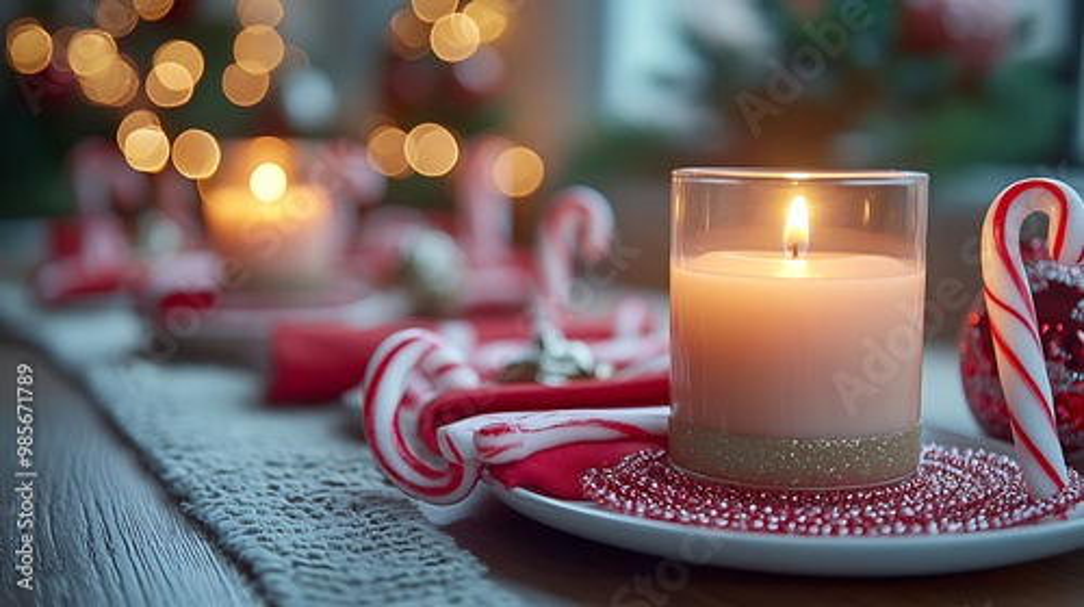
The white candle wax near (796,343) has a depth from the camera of 0.62 m.
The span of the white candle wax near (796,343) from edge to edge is 0.08 m.
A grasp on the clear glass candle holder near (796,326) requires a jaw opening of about 0.08 m.
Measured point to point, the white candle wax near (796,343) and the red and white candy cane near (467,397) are 0.12 m apart.
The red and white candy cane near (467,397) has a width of 0.05 m.
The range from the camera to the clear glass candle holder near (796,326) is 0.62 m.
